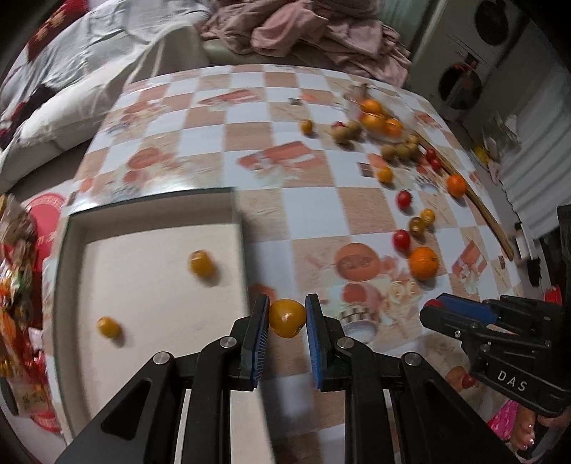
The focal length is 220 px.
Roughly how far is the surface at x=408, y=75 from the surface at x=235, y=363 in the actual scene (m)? 1.106 m
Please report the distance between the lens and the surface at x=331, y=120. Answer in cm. 30.9 cm
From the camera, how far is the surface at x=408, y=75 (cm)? 63.8 cm
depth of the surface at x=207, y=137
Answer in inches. 10.3 in
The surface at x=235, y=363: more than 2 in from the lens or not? yep
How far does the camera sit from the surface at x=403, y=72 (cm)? 62.2 cm
